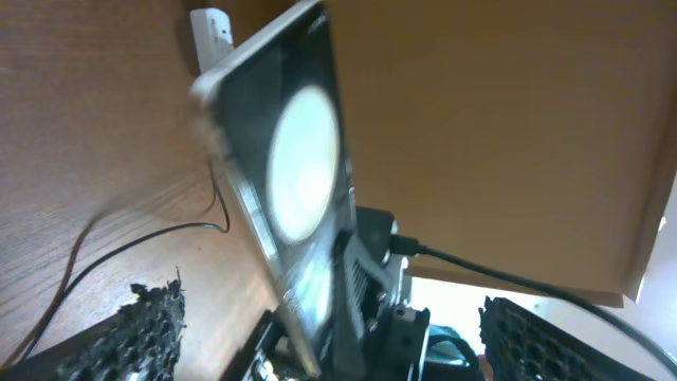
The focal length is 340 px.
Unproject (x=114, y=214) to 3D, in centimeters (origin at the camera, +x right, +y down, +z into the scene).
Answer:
(-22.6, 2.3, 34.4)

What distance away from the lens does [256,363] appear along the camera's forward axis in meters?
0.596

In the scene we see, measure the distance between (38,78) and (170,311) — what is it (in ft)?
0.952

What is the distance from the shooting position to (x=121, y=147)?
349 millimetres

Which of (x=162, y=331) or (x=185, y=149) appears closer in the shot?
(x=162, y=331)

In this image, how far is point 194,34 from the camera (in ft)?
1.483

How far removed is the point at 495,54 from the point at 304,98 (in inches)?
29.13

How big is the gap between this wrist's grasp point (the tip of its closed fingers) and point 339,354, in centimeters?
10.5

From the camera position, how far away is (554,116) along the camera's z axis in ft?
2.362

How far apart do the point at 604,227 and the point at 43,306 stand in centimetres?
96.4

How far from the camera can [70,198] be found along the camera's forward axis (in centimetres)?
30.0

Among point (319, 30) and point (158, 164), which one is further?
point (158, 164)

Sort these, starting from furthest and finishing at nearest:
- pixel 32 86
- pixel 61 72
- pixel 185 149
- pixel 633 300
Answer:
pixel 633 300 → pixel 185 149 → pixel 61 72 → pixel 32 86

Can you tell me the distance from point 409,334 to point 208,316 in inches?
15.21

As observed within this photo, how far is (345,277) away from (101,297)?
0.291 metres

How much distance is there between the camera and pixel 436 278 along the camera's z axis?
0.912 m

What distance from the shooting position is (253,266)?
25.11 inches

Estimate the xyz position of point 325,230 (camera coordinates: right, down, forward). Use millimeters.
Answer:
(-6, 17, 148)

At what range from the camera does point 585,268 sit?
0.798 metres

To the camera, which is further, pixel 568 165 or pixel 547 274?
pixel 547 274

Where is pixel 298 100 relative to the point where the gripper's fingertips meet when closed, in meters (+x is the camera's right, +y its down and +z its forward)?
(-0.011, -0.062, 0.011)

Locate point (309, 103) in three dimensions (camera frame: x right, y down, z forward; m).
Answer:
(-0.010, -0.029, 0.113)

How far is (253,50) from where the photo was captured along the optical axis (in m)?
0.082

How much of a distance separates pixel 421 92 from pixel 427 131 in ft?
0.298

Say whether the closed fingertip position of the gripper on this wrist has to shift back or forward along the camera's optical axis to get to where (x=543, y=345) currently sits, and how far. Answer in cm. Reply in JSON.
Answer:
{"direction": "back", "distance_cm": 2.0}

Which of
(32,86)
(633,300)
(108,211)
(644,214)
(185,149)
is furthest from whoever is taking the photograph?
(633,300)

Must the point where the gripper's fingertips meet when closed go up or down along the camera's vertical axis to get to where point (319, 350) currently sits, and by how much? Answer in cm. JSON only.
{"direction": "down", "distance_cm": 4.4}
